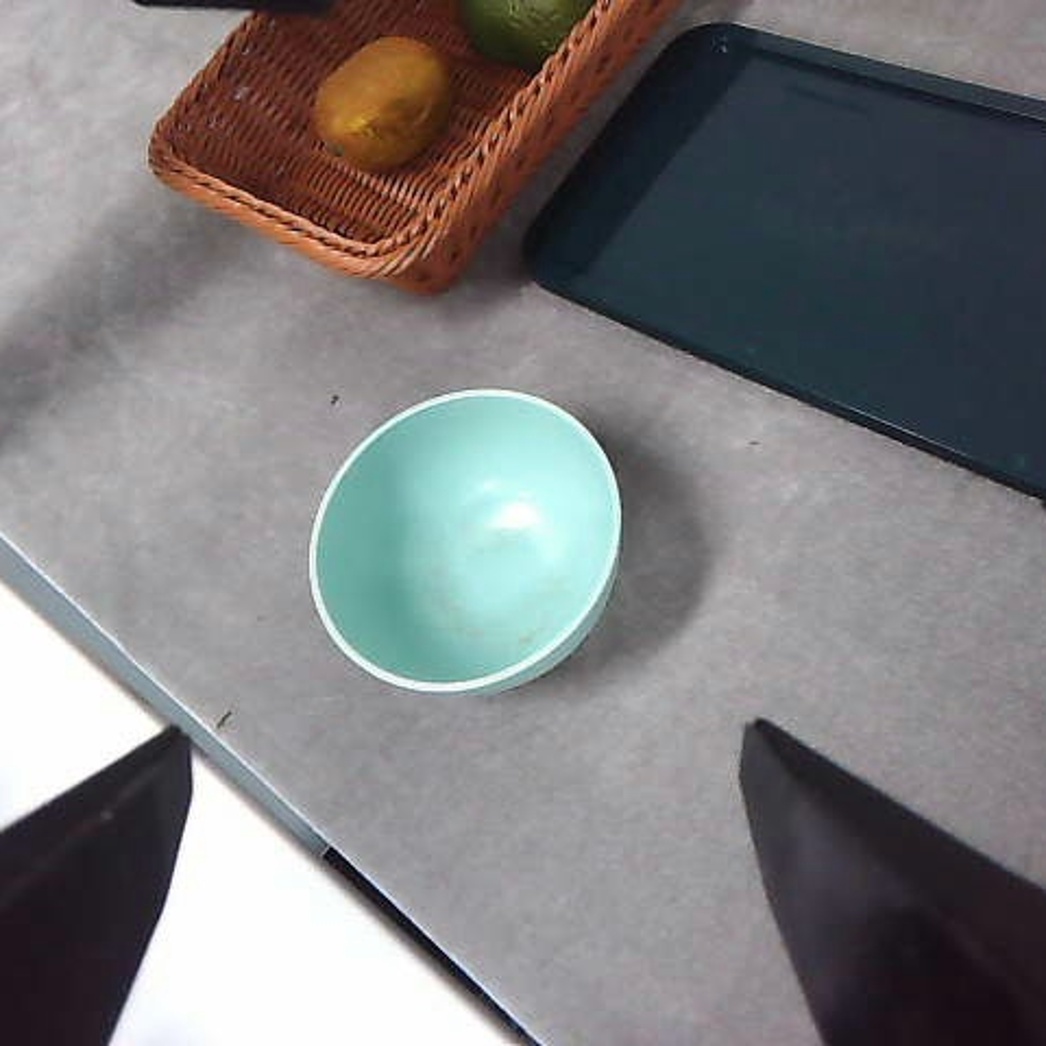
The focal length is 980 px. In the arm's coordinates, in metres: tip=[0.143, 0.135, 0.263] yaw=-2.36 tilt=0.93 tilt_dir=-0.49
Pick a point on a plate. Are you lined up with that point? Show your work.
Plate: pixel (842, 219)
Going straight down, the gripper lands at: (726, 948)
Offset right in the picture: about 0.082 m
Offset up in the picture: about 0.282 m
Picture right, in the arm's axes = (cos(yaw), sin(yaw)) = (cos(-2.36), sin(-2.36)) = (-0.710, -0.704)
Picture up, in the arm's axes = (-sin(yaw), cos(yaw)) = (0.704, -0.710)
Move = offset right * picture right + offset up * picture up = 0.082 * (-0.710, -0.704) + 0.282 * (0.704, -0.710) = (0.140, -0.258) m
New position = tip + move = (0.143, 0.135) + (0.140, -0.258) = (0.283, -0.123) m
Distance to move = sqrt(0.140^2 + (-0.258)^2) = 0.294 m
Lined up (within 0.02 m)? 0.294 >= 0.02, so no
